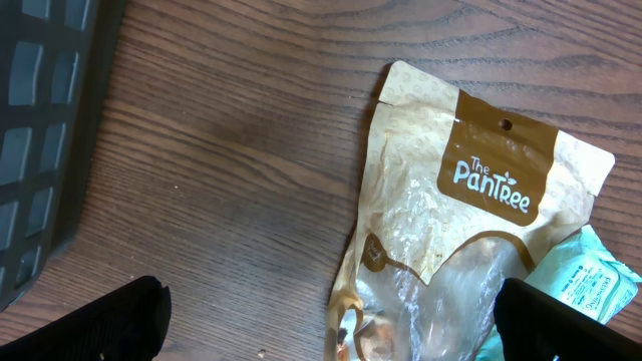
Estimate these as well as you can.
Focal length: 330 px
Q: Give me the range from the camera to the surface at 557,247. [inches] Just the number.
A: 7.1
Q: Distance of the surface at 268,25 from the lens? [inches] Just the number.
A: 7.7
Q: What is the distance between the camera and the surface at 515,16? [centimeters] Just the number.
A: 18.9
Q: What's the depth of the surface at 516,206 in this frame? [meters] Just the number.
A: 0.187
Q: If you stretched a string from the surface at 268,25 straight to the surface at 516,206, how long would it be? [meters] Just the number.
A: 0.181
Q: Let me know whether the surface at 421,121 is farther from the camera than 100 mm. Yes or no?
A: Yes.
